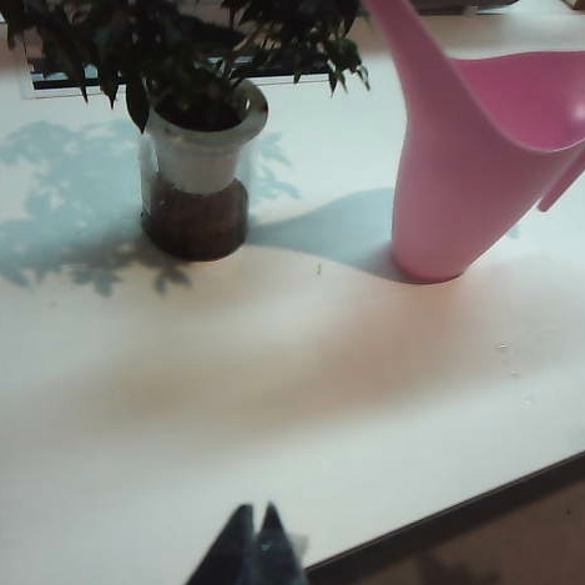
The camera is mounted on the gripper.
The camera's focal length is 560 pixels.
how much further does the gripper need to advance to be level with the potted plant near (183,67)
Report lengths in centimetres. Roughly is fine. The potted plant near (183,67): 30 centimetres.
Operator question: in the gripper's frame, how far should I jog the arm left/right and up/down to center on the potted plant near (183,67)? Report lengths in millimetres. It's 70 millimetres left and 37 millimetres up.
